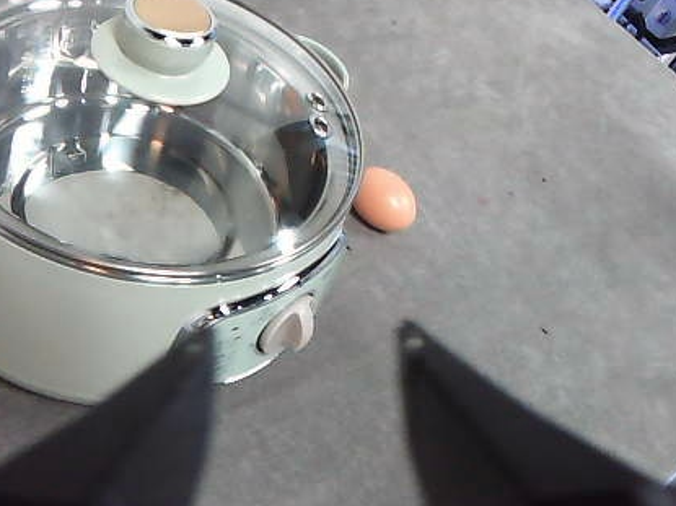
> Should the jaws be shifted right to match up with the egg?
yes
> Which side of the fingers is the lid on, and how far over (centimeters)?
12.0cm left
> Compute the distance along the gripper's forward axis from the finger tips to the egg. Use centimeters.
42.0cm
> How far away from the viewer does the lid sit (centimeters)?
48.7cm
